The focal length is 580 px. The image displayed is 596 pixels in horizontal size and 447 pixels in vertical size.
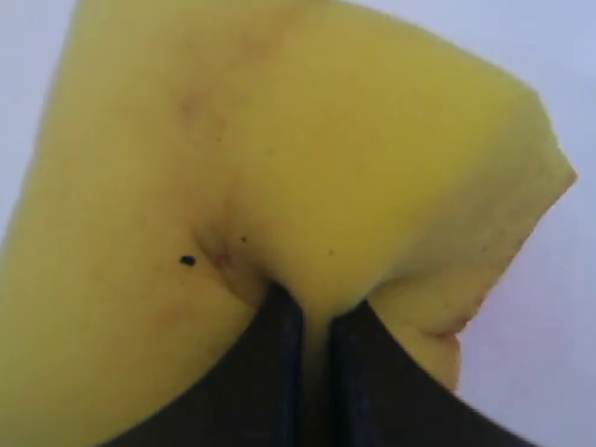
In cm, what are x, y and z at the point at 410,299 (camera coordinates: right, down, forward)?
(2.6, 1.8, 13.7)

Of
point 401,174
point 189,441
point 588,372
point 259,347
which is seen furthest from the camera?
point 588,372

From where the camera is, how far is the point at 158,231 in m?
0.135

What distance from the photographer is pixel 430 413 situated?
71mm

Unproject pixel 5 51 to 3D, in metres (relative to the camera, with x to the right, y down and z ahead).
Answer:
(-0.104, -0.061, 0.208)

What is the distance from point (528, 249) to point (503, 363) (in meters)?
0.031

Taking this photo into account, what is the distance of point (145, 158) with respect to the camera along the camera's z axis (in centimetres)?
13.9

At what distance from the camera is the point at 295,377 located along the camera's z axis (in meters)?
0.084

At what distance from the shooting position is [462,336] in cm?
16.0

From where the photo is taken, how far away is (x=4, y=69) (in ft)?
0.680

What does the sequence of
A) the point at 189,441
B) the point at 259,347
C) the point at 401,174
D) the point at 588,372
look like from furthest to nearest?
the point at 588,372, the point at 401,174, the point at 259,347, the point at 189,441

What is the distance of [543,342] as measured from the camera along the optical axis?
15.5cm

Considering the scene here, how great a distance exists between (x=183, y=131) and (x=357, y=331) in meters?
0.068

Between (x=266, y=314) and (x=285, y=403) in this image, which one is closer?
(x=285, y=403)

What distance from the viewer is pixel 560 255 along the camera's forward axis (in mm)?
156

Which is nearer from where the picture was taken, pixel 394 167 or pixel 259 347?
pixel 259 347

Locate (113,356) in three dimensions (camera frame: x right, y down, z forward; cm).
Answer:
(-4.1, 2.9, 13.2)

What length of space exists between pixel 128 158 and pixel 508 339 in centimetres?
10.8

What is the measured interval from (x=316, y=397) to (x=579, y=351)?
8.4cm

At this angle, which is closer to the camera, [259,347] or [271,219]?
[259,347]

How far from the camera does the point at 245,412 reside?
7.1cm
